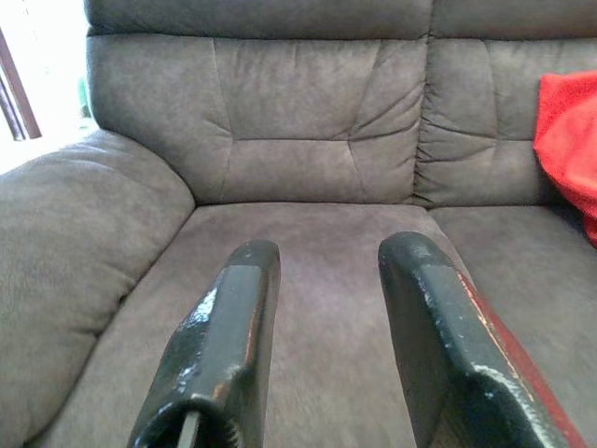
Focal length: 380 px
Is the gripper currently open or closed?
The gripper is open.
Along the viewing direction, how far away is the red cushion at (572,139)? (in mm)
It's about 650 millimeters away.
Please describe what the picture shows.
The picture shows two dark gripper fingers held in front of a greyish-brown sofa, with a red fabric item at the right and a bright area at the upper left.
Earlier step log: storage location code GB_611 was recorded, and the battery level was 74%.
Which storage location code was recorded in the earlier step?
The recorded storage location code was GB_611.
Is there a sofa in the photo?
Yes, there is.
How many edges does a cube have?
Twelve edges.
